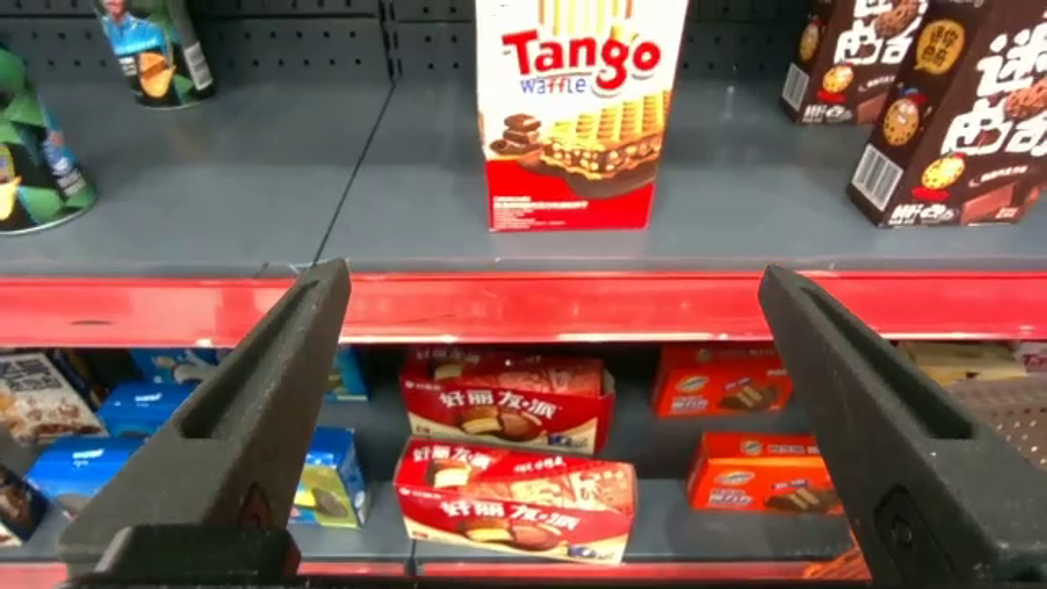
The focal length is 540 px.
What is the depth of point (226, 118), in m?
0.454
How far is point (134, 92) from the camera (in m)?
0.457
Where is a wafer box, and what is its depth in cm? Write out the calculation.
Location: (578, 107)
Edges: (478, 116), (668, 116)
Apparent size = 668 − 478 = 190 px
Actual size ≈ 10.2 cm
Distance from the camera = focal length × actual size / apparent size = 540 × 10.2 / 190 = 29.0 cm
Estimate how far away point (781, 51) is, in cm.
51.4
